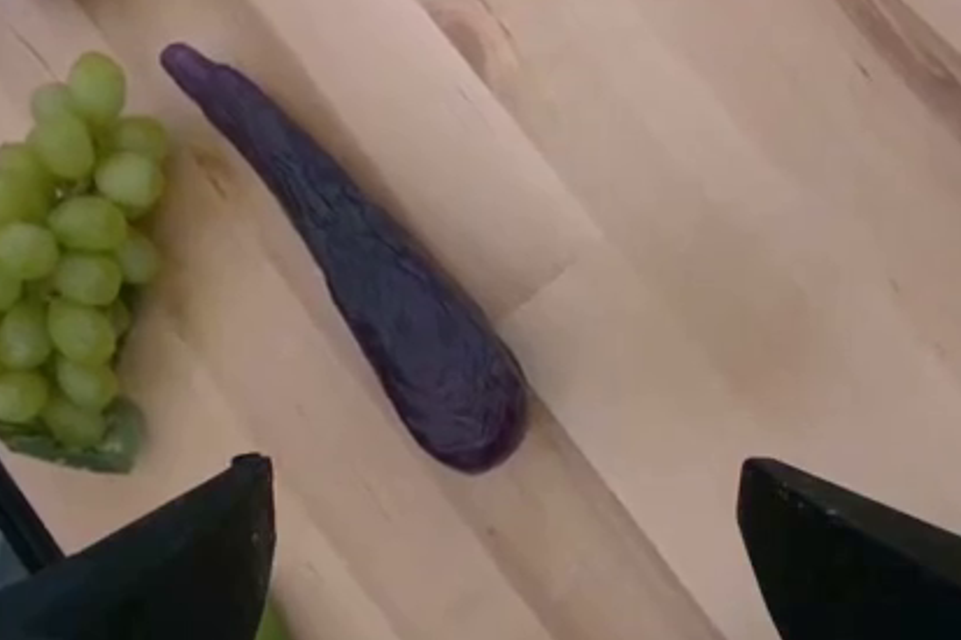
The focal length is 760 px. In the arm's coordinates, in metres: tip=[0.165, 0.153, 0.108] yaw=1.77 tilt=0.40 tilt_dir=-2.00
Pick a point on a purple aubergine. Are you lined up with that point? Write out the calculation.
Purple aubergine: pixel (373, 282)
Spot straight below the gripper: (617, 367)
Error right in the image: about -0.064 m
Error up in the image: about 0.026 m
Image right, in the arm's axes = (cos(yaw), sin(yaw)) = (cos(1.77), sin(1.77)) = (-0.198, 0.980)
Image up, in the arm's axes = (-sin(yaw), cos(yaw)) = (-0.980, -0.198)
Move = error right * image right + error up * image up = -0.064 * (-0.198, 0.980) + 0.026 * (-0.980, -0.198) = (-0.013, -0.068) m
New position = tip + move = (0.165, 0.153) + (-0.013, -0.068) = (0.152, 0.085) m
Length of the move = sqrt((-0.013)^2 + (-0.068)^2) = 0.069 m
Lined up (within 0.02 m)? 0.069 >= 0.02, so no
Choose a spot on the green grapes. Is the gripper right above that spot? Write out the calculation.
Green grapes: pixel (36, 247)
Spot straight below the gripper: (617, 367)
Error right in the image: about -0.167 m
Error up in the image: about 0.036 m
Image right, in the arm's axes = (cos(yaw), sin(yaw)) = (cos(1.77), sin(1.77)) = (-0.198, 0.980)
Image up, in the arm's axes = (-sin(yaw), cos(yaw)) = (-0.980, -0.198)
Move = error right * image right + error up * image up = -0.167 * (-0.198, 0.980) + 0.036 * (-0.980, -0.198) = (-0.002, -0.171) m
New position = tip + move = (0.165, 0.153) + (-0.002, -0.171) = (0.163, -0.018) m
Length of the move = sqrt((-0.002)^2 + (-0.171)^2) = 0.171 m
Lined up (within 0.02 m)? 0.171 >= 0.02, so no
